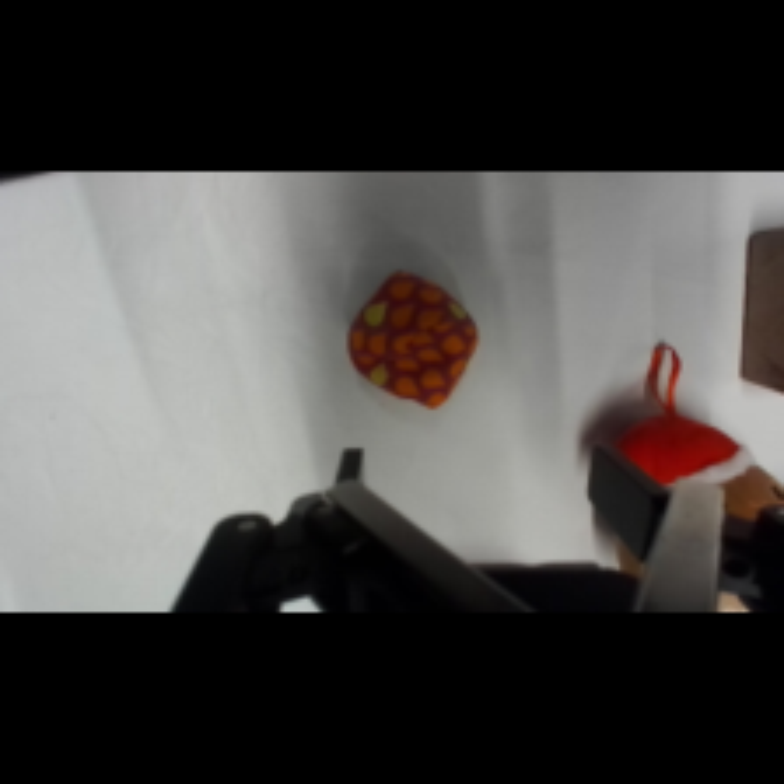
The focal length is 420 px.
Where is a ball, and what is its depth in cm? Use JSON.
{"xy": [414, 341], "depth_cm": 20.4}
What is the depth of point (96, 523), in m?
0.289
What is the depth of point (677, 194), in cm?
23.4
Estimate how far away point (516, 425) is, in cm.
27.1
